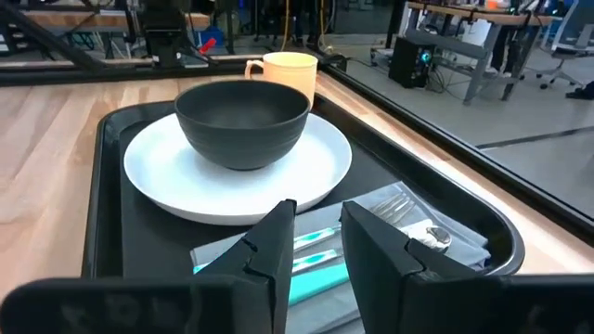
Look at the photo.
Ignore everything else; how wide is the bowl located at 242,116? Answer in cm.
around 12.6 cm
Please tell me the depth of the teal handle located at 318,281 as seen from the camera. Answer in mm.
around 217 mm
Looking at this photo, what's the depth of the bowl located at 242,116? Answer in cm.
around 40.6 cm
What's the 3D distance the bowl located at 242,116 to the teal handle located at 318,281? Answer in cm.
around 25.7 cm
